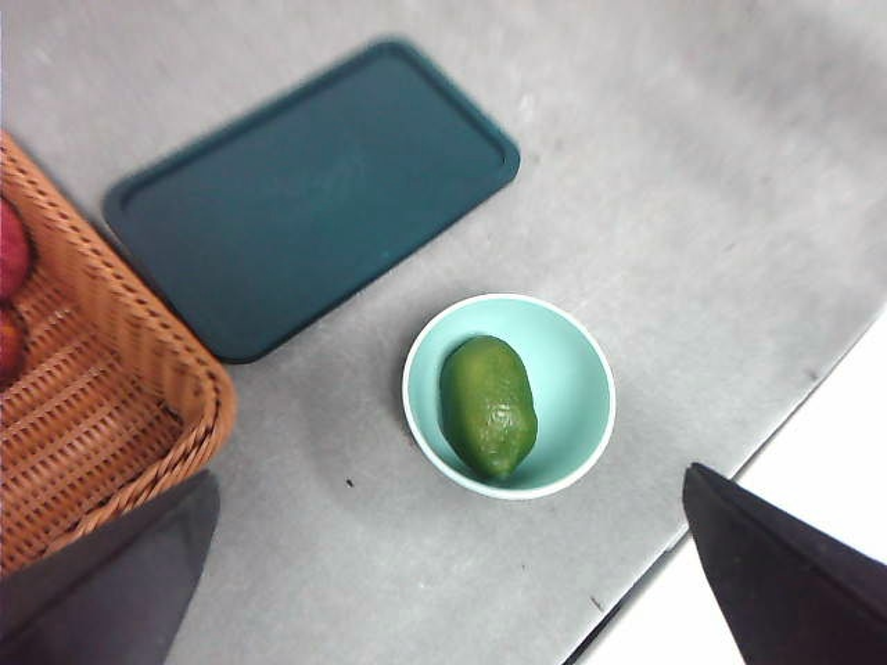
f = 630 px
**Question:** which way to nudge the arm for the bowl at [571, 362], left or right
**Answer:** right

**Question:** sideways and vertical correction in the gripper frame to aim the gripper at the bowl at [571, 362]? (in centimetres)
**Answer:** right 7.0 centimeters and down 7.9 centimeters

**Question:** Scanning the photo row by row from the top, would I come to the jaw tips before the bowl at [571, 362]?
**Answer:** no

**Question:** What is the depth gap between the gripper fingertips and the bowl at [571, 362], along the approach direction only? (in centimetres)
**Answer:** 24.6 centimeters

